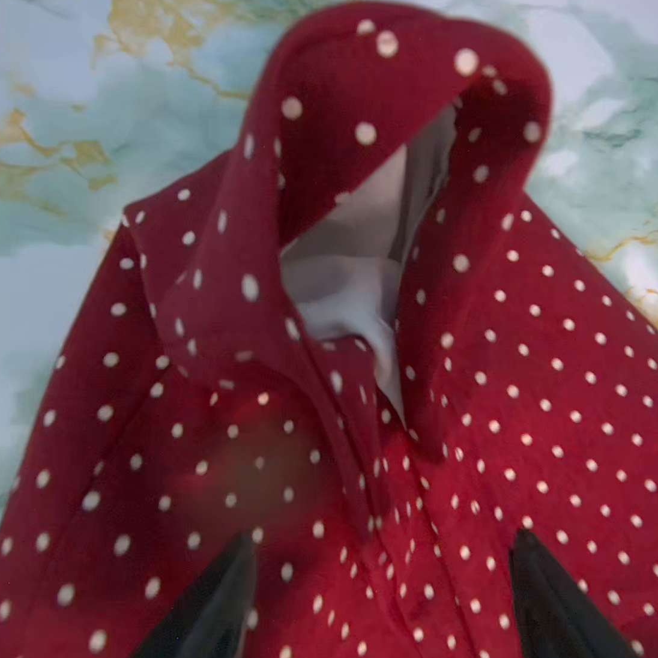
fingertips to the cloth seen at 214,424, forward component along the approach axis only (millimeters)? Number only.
25
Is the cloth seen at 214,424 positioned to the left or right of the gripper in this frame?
left
